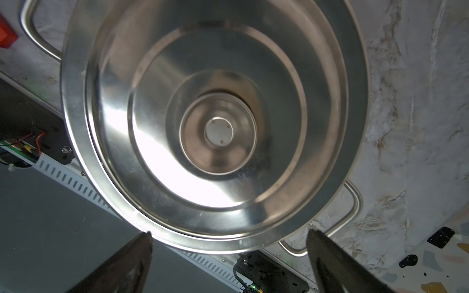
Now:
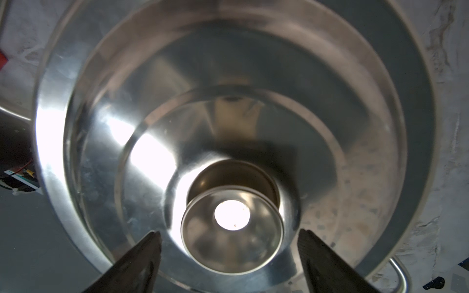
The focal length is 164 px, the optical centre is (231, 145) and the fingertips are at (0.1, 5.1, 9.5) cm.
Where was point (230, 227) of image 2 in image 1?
[218, 142]
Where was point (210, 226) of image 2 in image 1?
[202, 140]
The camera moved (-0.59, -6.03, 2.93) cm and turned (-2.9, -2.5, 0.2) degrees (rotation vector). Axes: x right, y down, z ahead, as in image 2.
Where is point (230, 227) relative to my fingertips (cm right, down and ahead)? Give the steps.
In image 1: (218, 142)
Lens distortion: small
Without the rotation = (218, 142) rotated by (2.9, 2.5, -0.2) degrees = (225, 134)
Disparity in y = 134 - 227 = -93 px
Pixels from centre = 134 - 145 = -11 px
Depth = (focal length * move down - pixels from centre * move ahead) / disparity = (164 * (-6.03) - (-11) * 2.93) / (-93) = (-988.92 - (-32.23)) / (-93) = -956.69 / (-93) = 10.3 cm
Right of the camera: about 0.0 cm
Down from the camera: about 4.8 cm
From the fingertips = (right, down, depth) - fingertips = (0.0, 4.8, 10.3) - (0.1, 5.1, 9.5) = (-0.1, -0.3, 0.8) cm
Between the fingers? maybe
